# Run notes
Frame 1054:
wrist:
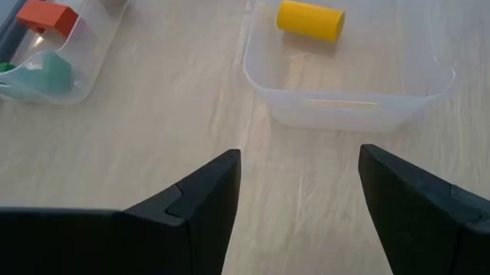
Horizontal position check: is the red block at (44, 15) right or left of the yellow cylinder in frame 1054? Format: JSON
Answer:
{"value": "left"}
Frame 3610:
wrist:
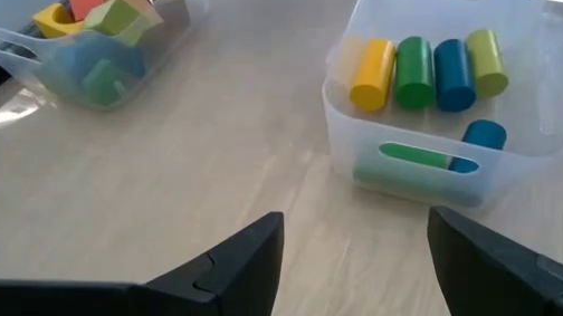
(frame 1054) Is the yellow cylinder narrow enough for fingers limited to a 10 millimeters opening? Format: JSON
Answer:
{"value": false}
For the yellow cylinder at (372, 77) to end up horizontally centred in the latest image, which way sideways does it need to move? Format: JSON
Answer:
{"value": "left"}
